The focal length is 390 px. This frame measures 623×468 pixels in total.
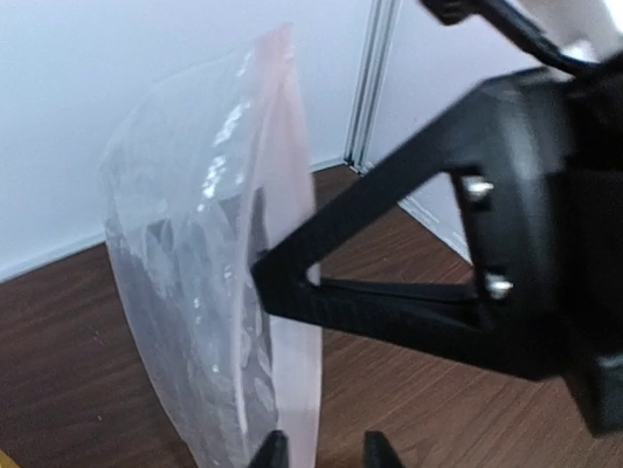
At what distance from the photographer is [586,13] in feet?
0.205

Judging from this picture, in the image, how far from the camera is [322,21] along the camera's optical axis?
20.53 inches

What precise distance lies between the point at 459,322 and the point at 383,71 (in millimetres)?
603

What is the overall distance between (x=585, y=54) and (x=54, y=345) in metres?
0.472

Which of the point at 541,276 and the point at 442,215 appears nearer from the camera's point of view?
the point at 541,276

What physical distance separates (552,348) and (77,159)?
1.659 feet

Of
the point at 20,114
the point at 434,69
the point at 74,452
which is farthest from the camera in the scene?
the point at 434,69

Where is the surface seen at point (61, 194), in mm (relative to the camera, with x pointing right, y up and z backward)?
(-320, 52, -433)

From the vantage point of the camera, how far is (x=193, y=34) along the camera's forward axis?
0.428 meters

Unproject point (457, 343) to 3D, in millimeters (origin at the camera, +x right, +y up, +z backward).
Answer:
(34, -25, -85)

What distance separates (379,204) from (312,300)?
3.2 centimetres

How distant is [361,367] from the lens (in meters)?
0.385

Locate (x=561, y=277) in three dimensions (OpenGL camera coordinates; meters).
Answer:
(0.051, -0.009, -0.069)

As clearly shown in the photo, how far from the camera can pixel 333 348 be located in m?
0.400

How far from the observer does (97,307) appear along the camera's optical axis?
1.308 ft

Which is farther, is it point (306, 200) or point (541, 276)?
point (306, 200)

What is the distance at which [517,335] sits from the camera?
0.075m

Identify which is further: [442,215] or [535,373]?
[442,215]

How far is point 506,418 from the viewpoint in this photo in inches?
13.66

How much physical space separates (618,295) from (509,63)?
19.64 inches

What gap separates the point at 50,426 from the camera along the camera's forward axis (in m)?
0.287

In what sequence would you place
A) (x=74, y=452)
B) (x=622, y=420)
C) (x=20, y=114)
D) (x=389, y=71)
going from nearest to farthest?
(x=622, y=420) < (x=74, y=452) < (x=20, y=114) < (x=389, y=71)

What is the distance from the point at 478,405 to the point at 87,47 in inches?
22.69
